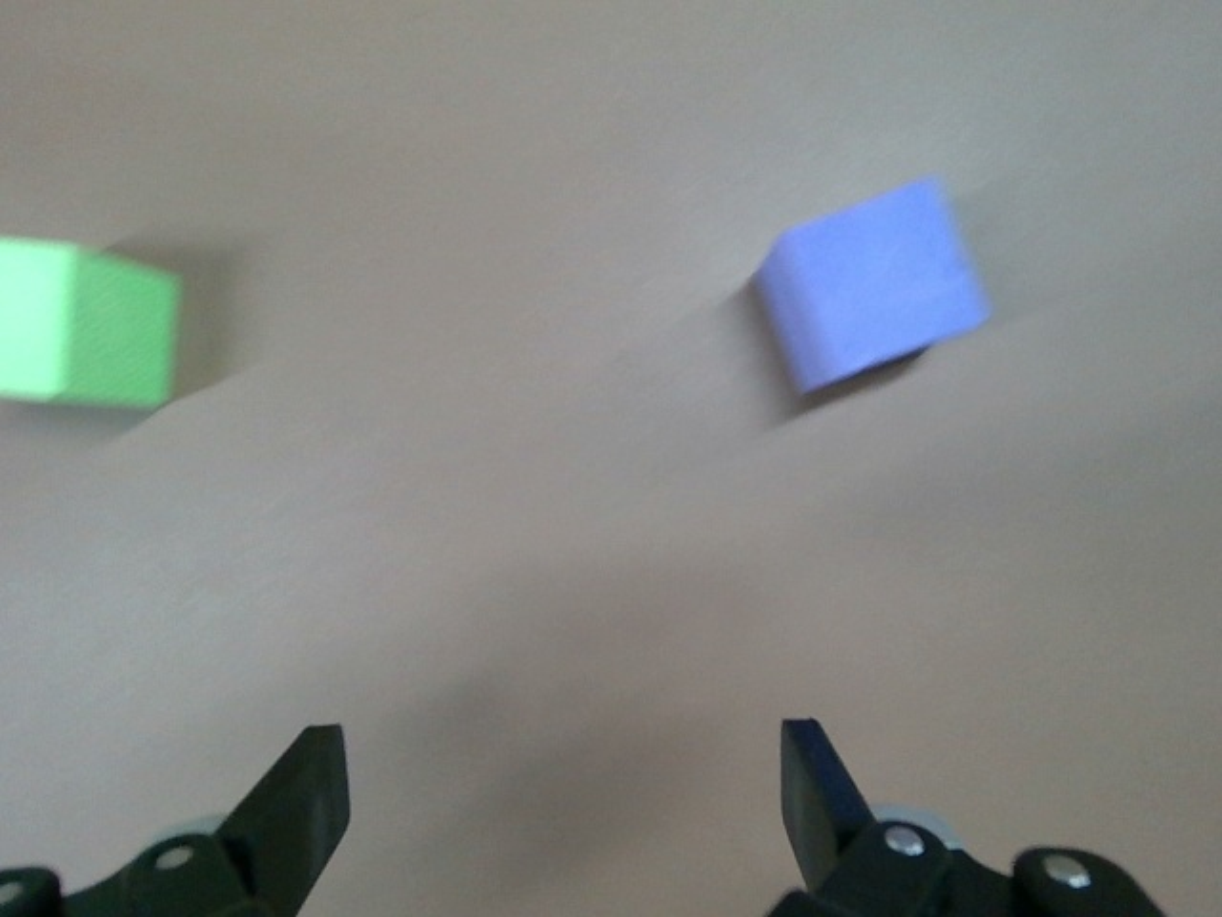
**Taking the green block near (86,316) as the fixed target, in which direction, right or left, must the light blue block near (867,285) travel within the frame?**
left

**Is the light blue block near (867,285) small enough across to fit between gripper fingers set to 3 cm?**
No

